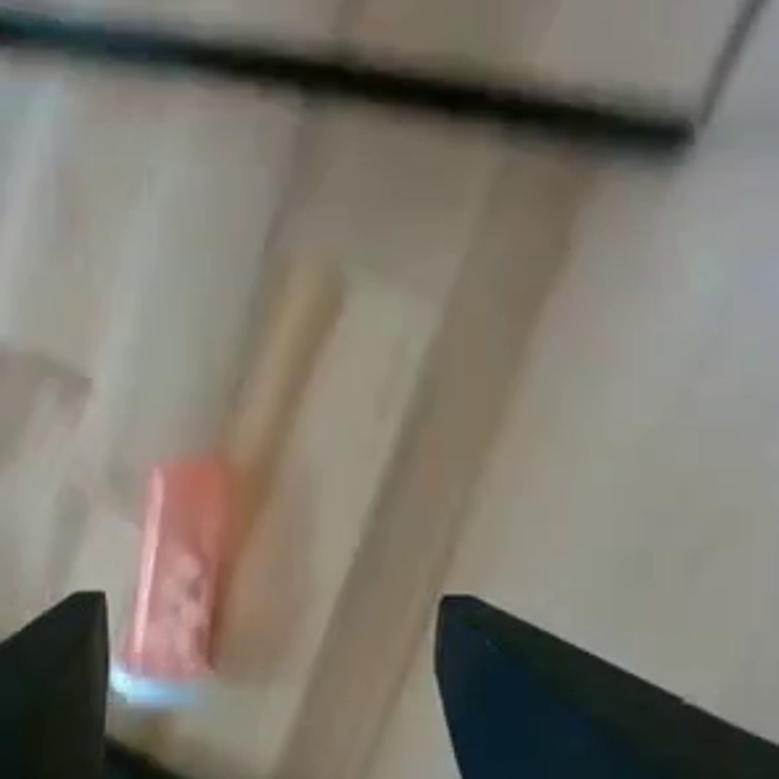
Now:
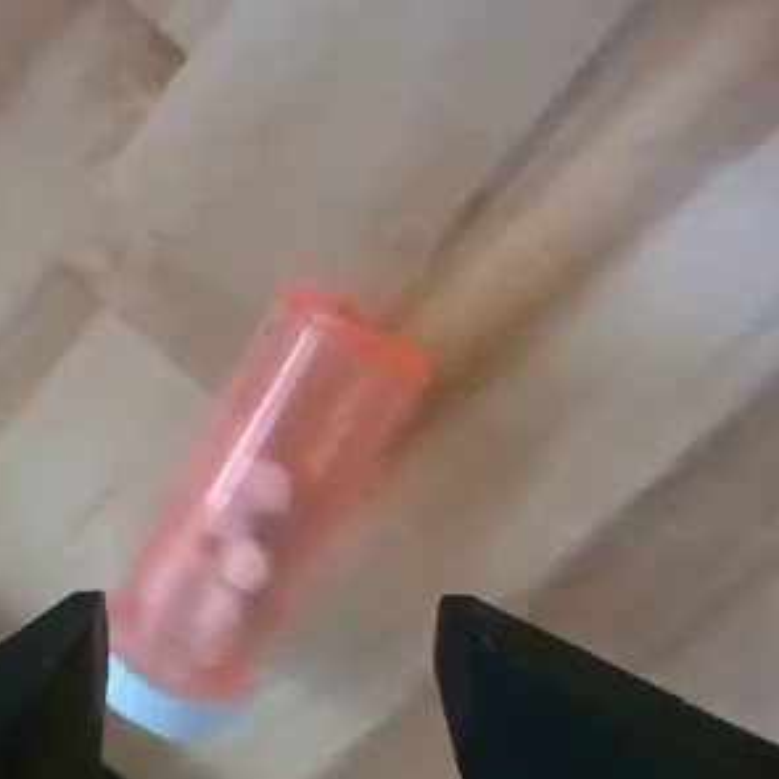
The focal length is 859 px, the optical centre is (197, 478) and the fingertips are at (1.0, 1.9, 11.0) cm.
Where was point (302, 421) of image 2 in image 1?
[191, 525]
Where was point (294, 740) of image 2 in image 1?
[265, 722]
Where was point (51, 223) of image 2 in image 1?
[58, 470]
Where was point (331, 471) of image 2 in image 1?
[216, 548]
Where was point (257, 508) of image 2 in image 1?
[188, 581]
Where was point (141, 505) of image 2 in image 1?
[135, 601]
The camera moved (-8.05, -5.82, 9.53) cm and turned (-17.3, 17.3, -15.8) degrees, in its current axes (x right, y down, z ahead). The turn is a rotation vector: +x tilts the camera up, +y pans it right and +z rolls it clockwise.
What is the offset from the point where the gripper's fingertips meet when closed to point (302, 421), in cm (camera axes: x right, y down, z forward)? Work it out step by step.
In image 1: (191, 525)
Lens distortion: small
With the camera's turn undone = (191, 525) rotated by (17.3, -17.3, 15.8) degrees = (-56, 216)
Disparity in x = -56 − 302 = -358 px
Pixels from centre = -56 − 197 = -253 px
Depth = (focal length × move right − pixels from centre × move ahead) / disparity = (859 × (-8.05) − (-253) × 9.53) / (-358) = (-6914.95 − (-2411.09)) / (-358) = -4503.86 / (-358) = 12.6 cm
Right of the camera = (x − centre x) × depth / focal length = (302 − 197) × 12.6 / 859 = 1.5 cm
Down from the camera = (y − centre y) × depth / focal length = (421 − 478) × 12.6 / 859 = -0.8 cm
From the fingertips = (right, down, depth) − fingertips = (1.5, -0.8, 12.6) − (1.0, 1.9, 11.0) = (0.5, -2.7, 1.6) cm
Between the fingers? no
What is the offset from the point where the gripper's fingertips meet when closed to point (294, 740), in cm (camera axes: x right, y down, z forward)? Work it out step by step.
In image 1: (265, 722)
Lens distortion: small
With the camera's turn undone = (265, 722) rotated by (17.3, -17.3, 15.8) degrees = (-28, 434)
Disparity in x = -28 − 294 = -322 px
Pixels from centre = -28 − 197 = -225 px
Depth = (focal length × move right − pixels from centre × move ahead) / disparity = (859 × (-8.05) − (-225) × 9.53) / (-322) = (-6914.95 − (-2144.25)) / (-322) = -4770.7 / (-322) = 14.8 cm
Right of the camera = (x − centre x) × depth / focal length = (294 − 197) × 14.8 / 859 = 1.7 cm
Down from the camera = (y − centre y) × depth / focal length = (740 − 478) × 14.8 / 859 = 4.5 cm
From the fingertips = (right, down, depth) − fingertips = (1.7, 4.5, 14.8) − (1.0, 1.9, 11.0) = (0.7, 2.6, 3.8) cm
Between the fingers? no
